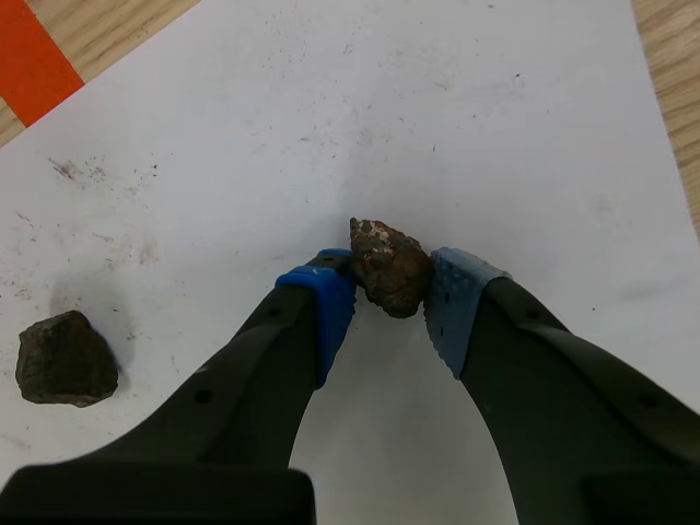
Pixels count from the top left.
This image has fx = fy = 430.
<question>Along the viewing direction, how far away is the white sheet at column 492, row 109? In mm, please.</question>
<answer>101</answer>
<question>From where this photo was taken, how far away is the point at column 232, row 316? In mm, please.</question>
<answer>124</answer>
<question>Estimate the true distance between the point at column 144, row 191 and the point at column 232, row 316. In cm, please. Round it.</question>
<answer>4</answer>
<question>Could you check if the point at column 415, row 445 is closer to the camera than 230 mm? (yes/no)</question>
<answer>Yes.</answer>
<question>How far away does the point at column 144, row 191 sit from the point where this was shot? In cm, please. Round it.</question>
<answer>11</answer>
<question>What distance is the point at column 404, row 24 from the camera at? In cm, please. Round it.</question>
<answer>9</answer>
